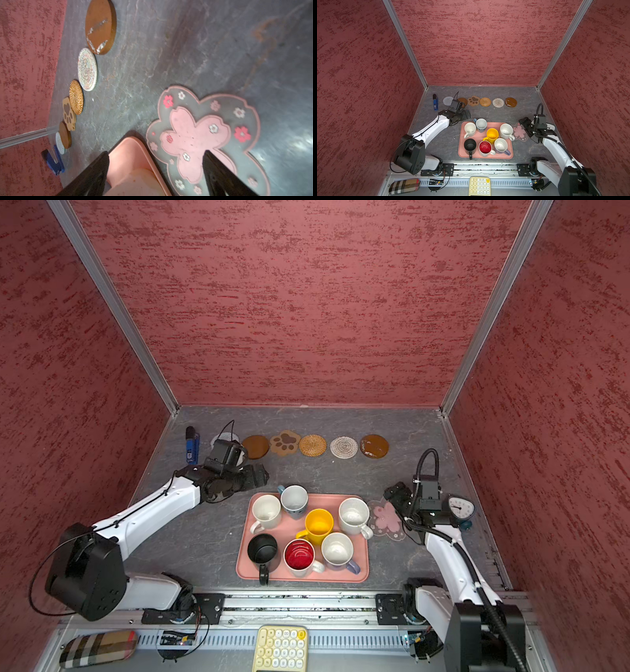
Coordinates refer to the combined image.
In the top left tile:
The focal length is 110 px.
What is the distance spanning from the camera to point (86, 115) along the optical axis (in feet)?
1.122

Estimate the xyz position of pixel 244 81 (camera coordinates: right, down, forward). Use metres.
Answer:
(0.092, -0.012, 0.112)

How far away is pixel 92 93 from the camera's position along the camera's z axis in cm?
30.4

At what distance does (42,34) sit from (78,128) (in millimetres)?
333

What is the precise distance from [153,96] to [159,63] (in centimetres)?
4.9

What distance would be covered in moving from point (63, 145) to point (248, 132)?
2.093ft

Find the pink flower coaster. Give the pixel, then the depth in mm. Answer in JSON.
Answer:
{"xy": [195, 135], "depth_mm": 147}

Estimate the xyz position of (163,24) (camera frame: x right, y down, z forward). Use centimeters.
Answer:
(1.3, -9.5, 15.7)

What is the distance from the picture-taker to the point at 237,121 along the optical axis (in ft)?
0.388

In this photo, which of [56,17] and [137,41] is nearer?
[137,41]

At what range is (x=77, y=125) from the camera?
39.4 cm

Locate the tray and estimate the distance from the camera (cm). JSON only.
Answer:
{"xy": [125, 152], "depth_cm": 23.7}

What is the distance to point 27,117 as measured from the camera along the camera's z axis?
59.7cm

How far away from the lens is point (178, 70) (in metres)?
0.151

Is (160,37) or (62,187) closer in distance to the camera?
(160,37)

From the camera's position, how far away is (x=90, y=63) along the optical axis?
279 mm

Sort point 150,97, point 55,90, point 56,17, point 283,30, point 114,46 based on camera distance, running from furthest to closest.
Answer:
1. point 55,90
2. point 56,17
3. point 114,46
4. point 150,97
5. point 283,30

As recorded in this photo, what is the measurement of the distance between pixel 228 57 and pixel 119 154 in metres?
0.262

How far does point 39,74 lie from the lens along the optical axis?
1.558 ft
